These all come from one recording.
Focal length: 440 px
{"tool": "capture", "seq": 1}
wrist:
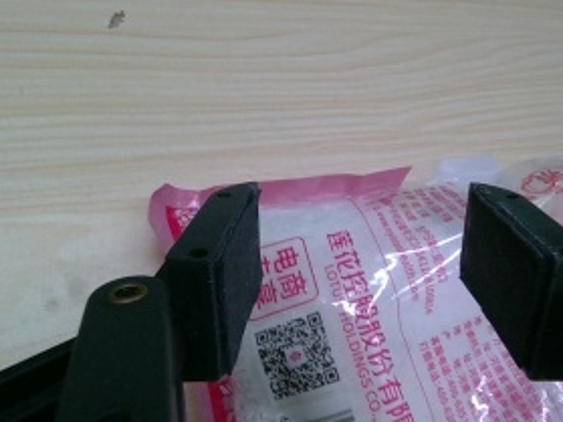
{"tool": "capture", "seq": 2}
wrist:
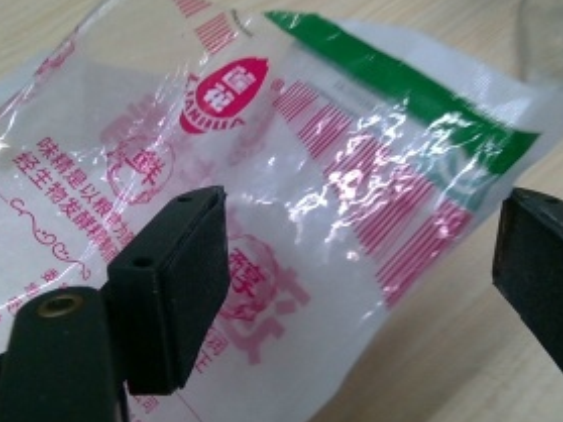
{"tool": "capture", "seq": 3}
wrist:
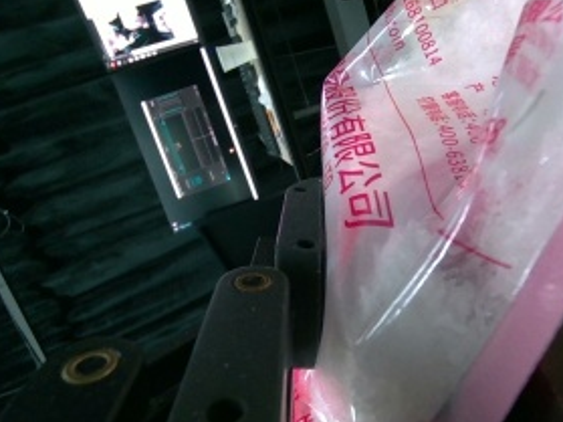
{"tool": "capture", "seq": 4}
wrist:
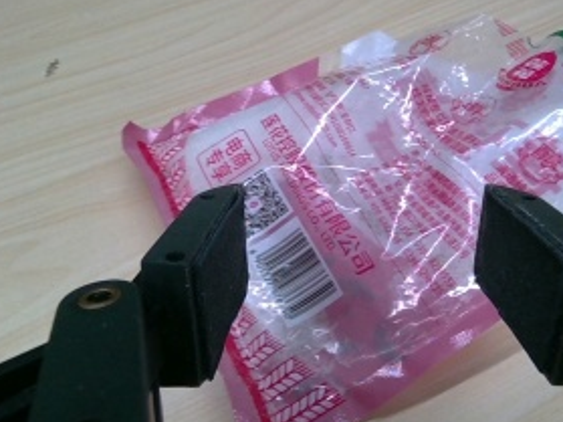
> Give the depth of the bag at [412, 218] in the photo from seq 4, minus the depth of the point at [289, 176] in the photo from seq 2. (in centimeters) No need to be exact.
5 cm.
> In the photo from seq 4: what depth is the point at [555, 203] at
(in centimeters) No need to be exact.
15 cm.
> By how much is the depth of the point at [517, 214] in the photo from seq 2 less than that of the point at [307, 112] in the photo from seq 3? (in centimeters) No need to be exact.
171 cm.
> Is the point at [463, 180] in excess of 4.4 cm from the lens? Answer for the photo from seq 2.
Yes.
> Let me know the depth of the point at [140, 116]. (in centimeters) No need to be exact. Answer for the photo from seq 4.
25 cm.
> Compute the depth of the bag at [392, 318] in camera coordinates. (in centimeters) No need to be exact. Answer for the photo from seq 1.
14 cm.
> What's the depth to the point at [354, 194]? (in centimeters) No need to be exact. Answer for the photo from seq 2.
10 cm.
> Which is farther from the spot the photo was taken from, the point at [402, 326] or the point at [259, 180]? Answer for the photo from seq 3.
The point at [259, 180].
